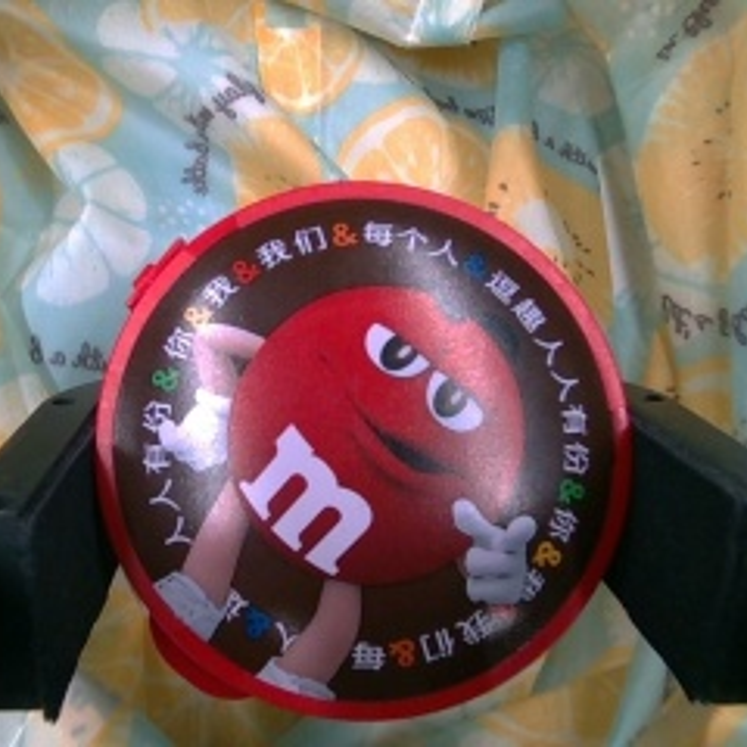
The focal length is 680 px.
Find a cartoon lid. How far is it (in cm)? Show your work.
Position in the image: (365, 418)
Edge pixels: (101, 451), (627, 451)
Span in the image = 627 - 101 = 526 px
Actual span ≈ 6.3 cm
Distance = focal length * actual span / span in the image = 680 * 6.3 / 526 = 8.1 cm
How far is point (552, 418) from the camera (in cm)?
8.1
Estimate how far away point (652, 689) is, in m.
0.12
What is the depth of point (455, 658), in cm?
8.0
